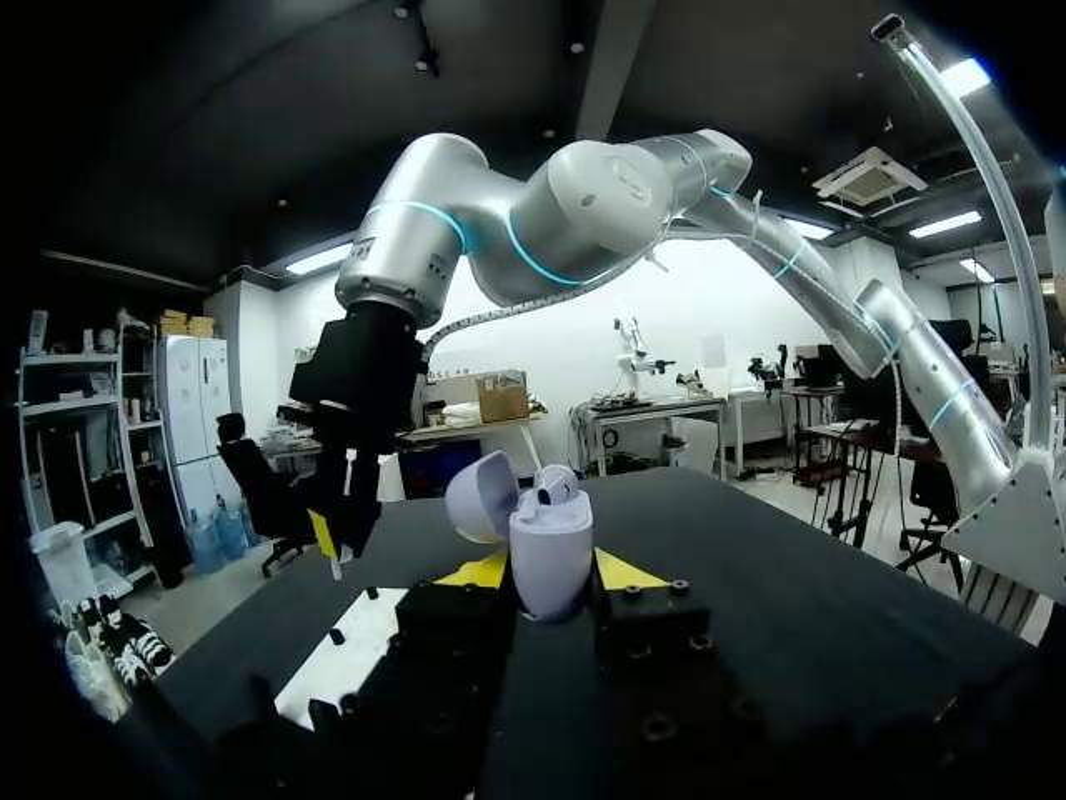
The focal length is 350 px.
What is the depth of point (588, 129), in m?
2.066
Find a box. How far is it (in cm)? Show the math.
Pixel: (502, 390)
Edges: (478, 399), (527, 392)
Apparent size = √((527 - 478)² + (399 - 392)²) = 49 px
True size ≈ 35.5 cm
Distance from the camera = focal length · true size / apparent size = 350 · 35.5 / 49 = 253.6 cm
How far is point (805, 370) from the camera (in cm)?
230.2
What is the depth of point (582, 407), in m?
2.749
